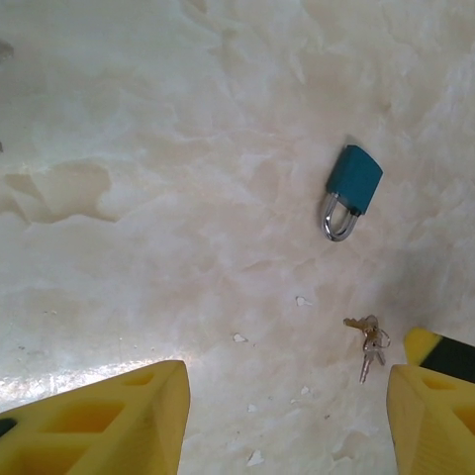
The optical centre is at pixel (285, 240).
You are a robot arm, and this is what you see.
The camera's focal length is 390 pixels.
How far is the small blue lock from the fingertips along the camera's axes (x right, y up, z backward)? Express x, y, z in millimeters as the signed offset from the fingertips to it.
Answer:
(47, 79, -167)
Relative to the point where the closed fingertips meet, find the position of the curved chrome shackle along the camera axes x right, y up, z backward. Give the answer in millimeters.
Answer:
(42, 43, -183)
